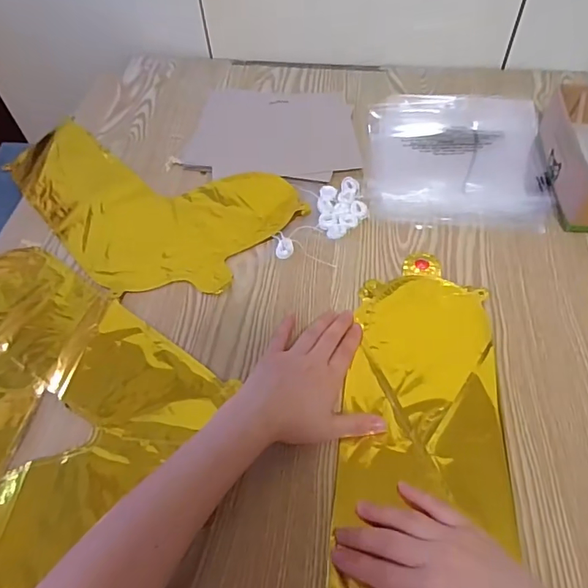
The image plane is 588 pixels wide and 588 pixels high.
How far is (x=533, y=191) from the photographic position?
57.0cm

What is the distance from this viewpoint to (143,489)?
0.330 metres

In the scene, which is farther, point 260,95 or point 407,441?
point 260,95

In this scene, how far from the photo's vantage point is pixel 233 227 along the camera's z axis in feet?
1.825

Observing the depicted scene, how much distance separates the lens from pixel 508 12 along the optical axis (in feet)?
2.215

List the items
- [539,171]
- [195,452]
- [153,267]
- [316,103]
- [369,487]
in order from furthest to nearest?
[316,103] > [539,171] > [153,267] > [369,487] > [195,452]

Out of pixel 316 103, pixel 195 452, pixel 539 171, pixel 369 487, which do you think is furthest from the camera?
pixel 316 103

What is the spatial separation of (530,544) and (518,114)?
54.2cm

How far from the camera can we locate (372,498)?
37.9 cm

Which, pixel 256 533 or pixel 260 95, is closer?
pixel 256 533

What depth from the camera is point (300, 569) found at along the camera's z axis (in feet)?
1.168

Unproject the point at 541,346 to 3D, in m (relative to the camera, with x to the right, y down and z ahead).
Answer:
(0.238, 0.050, 0.456)

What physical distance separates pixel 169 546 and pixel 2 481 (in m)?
0.180

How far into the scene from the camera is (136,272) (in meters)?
0.525

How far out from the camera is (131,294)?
0.508 m

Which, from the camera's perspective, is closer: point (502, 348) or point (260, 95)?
point (502, 348)

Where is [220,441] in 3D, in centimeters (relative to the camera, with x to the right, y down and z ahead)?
(-5.5, 11.0, 35.5)

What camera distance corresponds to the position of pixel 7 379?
45.6cm

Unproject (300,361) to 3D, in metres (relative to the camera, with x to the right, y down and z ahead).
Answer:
(0.006, 0.061, 0.431)

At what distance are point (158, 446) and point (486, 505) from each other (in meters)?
0.275

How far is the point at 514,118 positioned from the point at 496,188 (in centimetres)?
14.5

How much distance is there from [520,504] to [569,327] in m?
0.185

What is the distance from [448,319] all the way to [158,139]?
0.460 m
